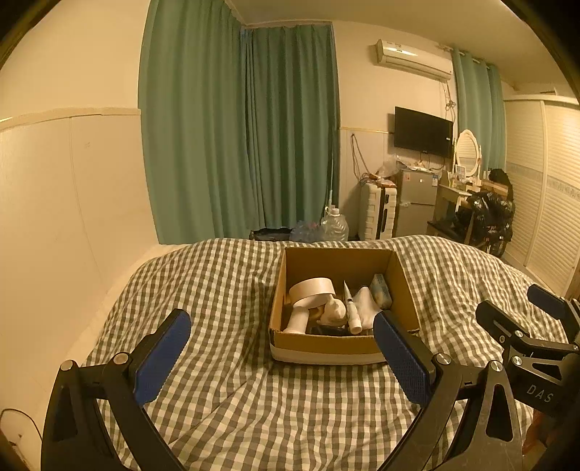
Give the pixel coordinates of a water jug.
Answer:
(333, 224)

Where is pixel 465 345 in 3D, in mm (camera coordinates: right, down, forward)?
(347, 190, 292)

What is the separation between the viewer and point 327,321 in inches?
14.99

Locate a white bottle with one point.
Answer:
[299, 319]

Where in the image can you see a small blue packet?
(380, 290)

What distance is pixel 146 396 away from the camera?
5.5cm

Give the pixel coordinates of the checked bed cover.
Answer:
[235, 394]

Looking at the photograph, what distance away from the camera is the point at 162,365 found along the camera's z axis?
7.2 centimetres

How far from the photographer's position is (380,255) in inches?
17.52

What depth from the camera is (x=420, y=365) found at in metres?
0.063

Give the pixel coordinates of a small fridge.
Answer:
(417, 203)

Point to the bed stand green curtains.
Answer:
(235, 144)

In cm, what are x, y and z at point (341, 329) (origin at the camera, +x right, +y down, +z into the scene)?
(10.0, 14.7, 37.3)

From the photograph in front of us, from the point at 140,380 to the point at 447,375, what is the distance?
0.355ft

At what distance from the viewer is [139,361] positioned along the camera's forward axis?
0.200 feet

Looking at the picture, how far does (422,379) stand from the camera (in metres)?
0.059

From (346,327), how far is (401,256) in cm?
23.4

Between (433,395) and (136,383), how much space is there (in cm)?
9.9

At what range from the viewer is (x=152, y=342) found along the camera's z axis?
0.240ft
